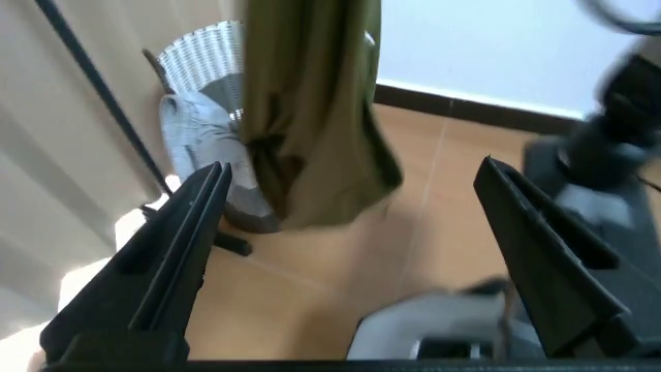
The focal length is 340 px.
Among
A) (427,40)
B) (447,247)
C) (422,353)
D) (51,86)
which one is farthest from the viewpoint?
(427,40)

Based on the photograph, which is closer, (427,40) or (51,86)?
(51,86)

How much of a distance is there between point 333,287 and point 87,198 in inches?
27.49

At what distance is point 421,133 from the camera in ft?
4.08

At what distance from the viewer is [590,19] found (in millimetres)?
936

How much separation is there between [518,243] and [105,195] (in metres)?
1.07

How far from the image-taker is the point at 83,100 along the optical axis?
80.2 centimetres

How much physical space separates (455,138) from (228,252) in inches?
33.93

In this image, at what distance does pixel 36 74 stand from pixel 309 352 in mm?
852

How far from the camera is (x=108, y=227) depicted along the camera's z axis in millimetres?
967

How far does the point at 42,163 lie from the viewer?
0.76 m

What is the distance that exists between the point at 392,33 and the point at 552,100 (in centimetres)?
58.4

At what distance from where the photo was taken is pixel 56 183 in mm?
792

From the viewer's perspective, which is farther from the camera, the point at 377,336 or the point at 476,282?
the point at 476,282

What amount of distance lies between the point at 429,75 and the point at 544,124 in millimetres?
433

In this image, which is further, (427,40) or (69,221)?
(427,40)

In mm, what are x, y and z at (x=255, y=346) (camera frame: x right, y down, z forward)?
(-174, 383, 801)

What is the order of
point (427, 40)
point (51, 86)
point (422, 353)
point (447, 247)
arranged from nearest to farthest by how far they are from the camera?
point (422, 353), point (51, 86), point (447, 247), point (427, 40)

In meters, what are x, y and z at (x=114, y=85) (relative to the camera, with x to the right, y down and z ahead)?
(-0.557, -0.261, 0.870)

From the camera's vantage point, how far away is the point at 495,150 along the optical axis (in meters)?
1.18

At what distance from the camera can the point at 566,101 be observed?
1109 mm

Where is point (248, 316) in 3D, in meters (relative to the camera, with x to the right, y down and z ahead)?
(-0.202, 0.330, 0.848)

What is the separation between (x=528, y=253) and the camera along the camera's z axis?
5.85 inches
